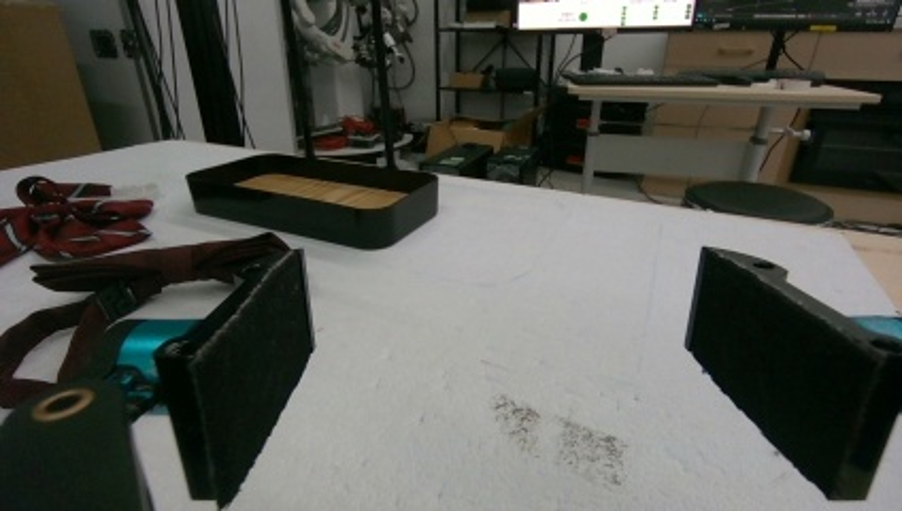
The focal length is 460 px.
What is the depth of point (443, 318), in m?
0.24
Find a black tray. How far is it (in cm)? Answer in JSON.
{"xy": [311, 203], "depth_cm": 32.4}
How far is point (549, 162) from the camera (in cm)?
289.8
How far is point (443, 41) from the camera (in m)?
3.26
